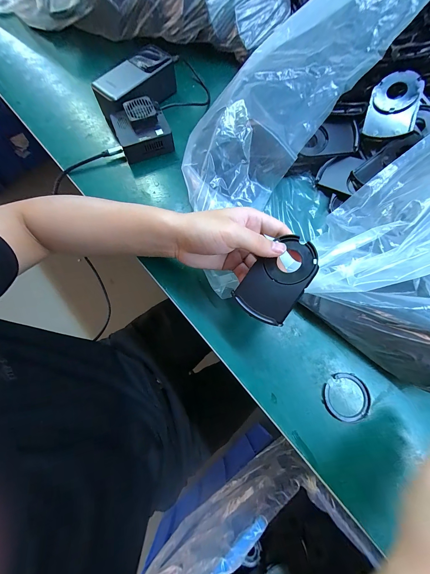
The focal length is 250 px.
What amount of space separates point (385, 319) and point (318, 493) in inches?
17.93

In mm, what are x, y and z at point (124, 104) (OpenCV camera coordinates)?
(-132, -265, 359)

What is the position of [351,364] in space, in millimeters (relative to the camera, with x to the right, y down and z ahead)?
(162, 91, 293)

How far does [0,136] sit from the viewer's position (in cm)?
113.3

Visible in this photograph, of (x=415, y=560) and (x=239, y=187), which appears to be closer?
(x=415, y=560)

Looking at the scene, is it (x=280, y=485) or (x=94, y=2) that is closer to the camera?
(x=94, y=2)

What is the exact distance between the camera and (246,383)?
289 millimetres

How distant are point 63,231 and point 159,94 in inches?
11.35

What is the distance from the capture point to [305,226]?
1.163ft

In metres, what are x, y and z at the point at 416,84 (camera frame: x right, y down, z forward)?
(0.260, -0.261, 0.320)

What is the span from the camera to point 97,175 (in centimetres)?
38.0

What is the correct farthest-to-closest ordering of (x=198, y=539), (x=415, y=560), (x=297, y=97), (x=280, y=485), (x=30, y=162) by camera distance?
(x=30, y=162) → (x=198, y=539) → (x=280, y=485) → (x=297, y=97) → (x=415, y=560)

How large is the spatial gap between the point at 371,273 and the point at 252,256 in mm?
121

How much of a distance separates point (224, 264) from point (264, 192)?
0.14m

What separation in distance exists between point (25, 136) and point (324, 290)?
1608mm

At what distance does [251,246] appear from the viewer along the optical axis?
23.4 centimetres

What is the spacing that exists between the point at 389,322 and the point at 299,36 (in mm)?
420

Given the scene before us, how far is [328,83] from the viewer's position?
13.13 inches

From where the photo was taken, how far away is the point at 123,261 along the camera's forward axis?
1.20 meters

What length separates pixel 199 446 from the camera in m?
0.51

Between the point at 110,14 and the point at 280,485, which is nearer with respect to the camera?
the point at 110,14

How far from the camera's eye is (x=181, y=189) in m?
0.38

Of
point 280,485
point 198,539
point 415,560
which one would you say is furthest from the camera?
point 198,539
